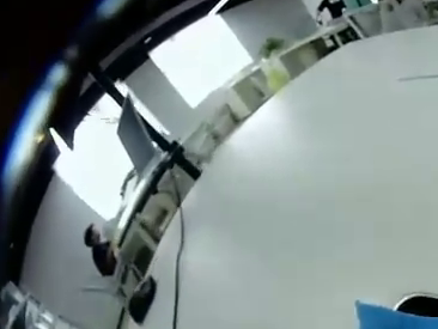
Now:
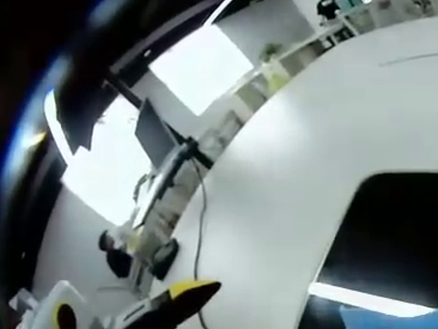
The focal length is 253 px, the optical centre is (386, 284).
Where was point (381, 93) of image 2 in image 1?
[407, 125]
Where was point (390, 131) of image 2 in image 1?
[429, 199]
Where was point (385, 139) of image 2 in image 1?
[423, 215]
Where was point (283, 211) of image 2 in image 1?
[277, 301]
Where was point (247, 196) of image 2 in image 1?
[229, 252]
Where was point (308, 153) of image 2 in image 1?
[308, 207]
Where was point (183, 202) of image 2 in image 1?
[172, 199]
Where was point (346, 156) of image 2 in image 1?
[364, 231]
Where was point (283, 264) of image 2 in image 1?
out of view
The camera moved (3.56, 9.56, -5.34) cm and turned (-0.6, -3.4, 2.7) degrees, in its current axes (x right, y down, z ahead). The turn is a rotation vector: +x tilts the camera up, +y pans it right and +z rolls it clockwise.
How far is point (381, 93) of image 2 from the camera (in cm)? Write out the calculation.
Same point in image 1: (407, 125)
Lens distortion: too large to triangulate
Depth by eye ≈ 28.4 cm
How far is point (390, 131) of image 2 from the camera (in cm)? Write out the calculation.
Same point in image 1: (429, 199)
Lens distortion: too large to triangulate
Depth by eye ≈ 23.4 cm
